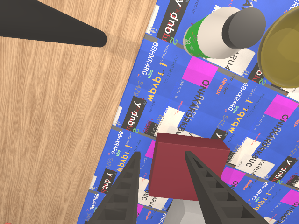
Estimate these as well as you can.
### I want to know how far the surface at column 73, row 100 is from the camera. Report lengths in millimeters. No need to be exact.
1029 millimetres

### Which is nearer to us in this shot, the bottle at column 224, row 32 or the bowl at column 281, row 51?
the bottle

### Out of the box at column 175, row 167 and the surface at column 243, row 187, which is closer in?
the box at column 175, row 167

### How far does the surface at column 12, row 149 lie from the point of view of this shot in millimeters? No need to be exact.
1150 millimetres

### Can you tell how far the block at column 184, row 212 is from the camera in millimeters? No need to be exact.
301 millimetres

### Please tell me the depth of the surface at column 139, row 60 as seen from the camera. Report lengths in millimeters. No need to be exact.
265 millimetres

